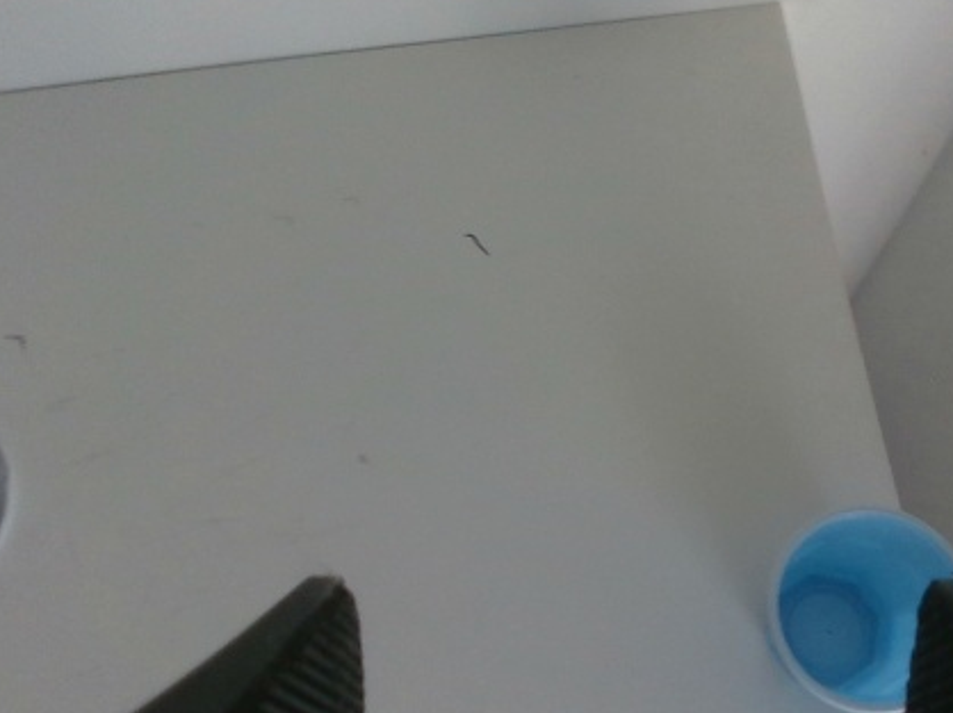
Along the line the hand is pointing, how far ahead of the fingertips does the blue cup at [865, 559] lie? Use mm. 257 millimeters in the pointing direction.
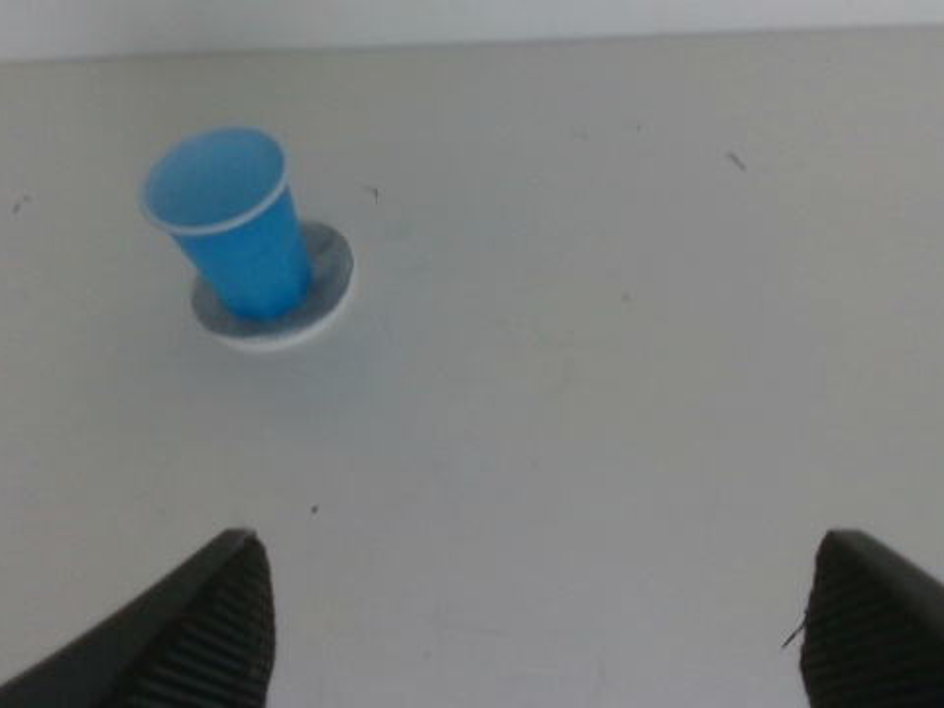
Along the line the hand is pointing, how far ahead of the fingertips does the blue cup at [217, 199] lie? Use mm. 329 millimeters in the pointing direction.
